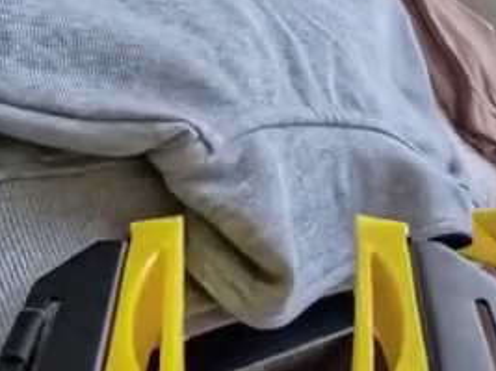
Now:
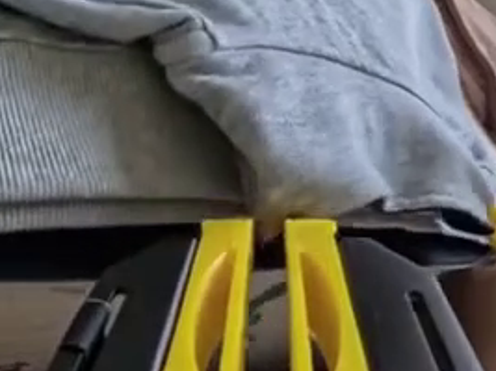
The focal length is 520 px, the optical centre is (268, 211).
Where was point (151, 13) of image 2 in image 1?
[145, 130]
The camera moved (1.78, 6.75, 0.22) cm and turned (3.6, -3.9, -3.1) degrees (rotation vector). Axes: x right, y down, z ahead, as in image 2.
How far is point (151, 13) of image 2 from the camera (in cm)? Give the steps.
In image 1: (145, 130)
Lens distortion: too large to triangulate
Depth by eye ≈ 22.7 cm
